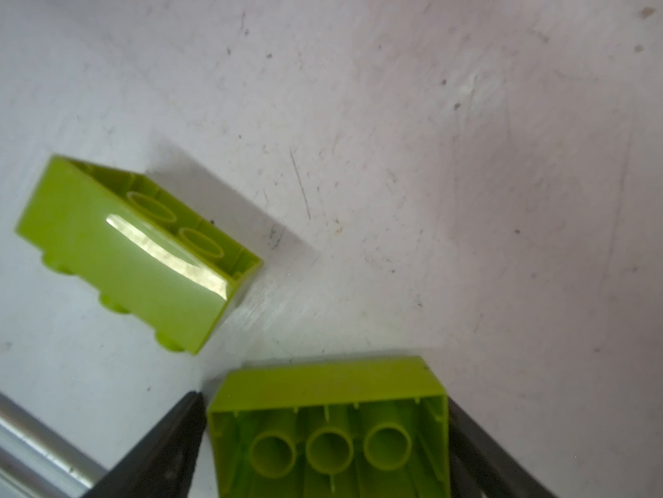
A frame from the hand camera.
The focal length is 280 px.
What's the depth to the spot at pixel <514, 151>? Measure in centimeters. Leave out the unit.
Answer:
9.2
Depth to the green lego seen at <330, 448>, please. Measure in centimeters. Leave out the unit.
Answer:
8.0
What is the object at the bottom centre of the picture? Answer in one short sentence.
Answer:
It is a toy building brick with its hollow underside showing.
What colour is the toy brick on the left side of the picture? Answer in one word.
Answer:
Green
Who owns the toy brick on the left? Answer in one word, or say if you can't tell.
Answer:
Unknown
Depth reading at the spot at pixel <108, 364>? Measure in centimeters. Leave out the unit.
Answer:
9.3
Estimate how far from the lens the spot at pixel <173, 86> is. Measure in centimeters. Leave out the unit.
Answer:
8.4
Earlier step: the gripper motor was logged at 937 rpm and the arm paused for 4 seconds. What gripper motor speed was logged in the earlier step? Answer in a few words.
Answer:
937 rpm
